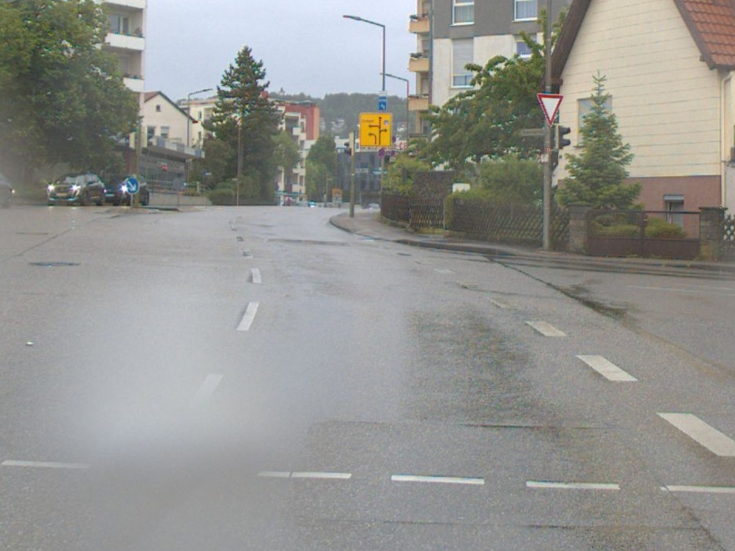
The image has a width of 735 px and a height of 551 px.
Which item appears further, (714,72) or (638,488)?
(714,72)

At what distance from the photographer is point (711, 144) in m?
32.4

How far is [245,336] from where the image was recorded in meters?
13.4

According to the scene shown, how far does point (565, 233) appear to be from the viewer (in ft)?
104

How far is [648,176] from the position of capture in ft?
114

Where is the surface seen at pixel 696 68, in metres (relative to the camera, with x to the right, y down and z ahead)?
(8.18, -4.90, 32.87)

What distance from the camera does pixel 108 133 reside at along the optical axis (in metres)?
77.0

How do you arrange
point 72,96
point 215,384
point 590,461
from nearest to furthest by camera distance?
point 590,461 < point 215,384 < point 72,96

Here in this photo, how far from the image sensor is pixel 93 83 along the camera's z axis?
243 feet

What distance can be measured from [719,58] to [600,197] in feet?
14.2

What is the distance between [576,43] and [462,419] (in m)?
30.1

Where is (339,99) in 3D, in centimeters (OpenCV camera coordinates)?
(-127, -770, 6210)

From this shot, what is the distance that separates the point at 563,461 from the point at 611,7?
1187 inches

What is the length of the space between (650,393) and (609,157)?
22226mm

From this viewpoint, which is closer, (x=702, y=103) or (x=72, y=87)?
(x=702, y=103)

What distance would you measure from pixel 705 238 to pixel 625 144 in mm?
4273

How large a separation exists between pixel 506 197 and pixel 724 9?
7.34m

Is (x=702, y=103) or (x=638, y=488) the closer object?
(x=638, y=488)

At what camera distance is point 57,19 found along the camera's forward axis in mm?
72534

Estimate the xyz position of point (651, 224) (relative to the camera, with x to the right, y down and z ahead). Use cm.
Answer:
(668, -113, 3142)

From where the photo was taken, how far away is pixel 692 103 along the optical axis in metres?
33.1

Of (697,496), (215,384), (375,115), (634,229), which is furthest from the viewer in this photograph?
(375,115)

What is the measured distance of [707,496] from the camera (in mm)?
6820
